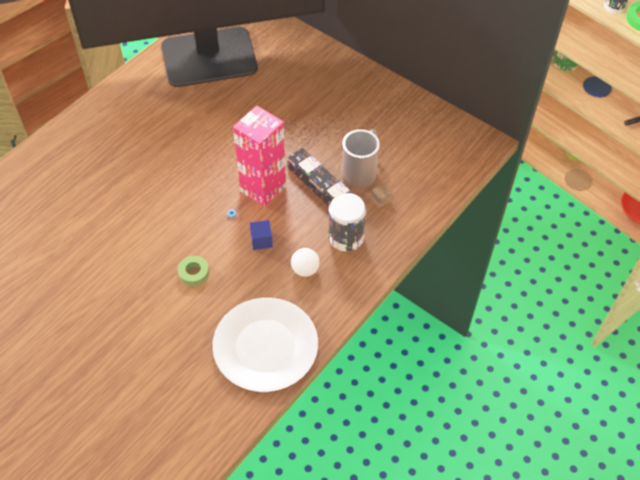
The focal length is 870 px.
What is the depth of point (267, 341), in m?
1.700
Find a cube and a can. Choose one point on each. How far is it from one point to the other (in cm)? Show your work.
Cube: at (261, 235), depth ≈ 179.6 cm
Can: at (346, 222), depth ≈ 173.7 cm
Gap in the image plane ≈ 17.5 cm
Depth gap = 179.6 - 173.7 = 5.9 cm
Total distance = √(gap in the image plane² + depth gap²) = √(17.5² + 5.9²) = 18.5 cm
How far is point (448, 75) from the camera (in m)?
2.006
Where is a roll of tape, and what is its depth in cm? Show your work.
Position in the image: (193, 263)
Opposite edges: (178, 271), (208, 271)
Apparent span = 208 - 178 = 30 px
Actual span ≈ 6.1 cm
Distance = focal length × actual span / apparent span = 870 × 6.1 / 30 = 176.9 cm
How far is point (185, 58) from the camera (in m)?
2.132
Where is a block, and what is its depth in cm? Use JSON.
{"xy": [381, 195], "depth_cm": 187.1}
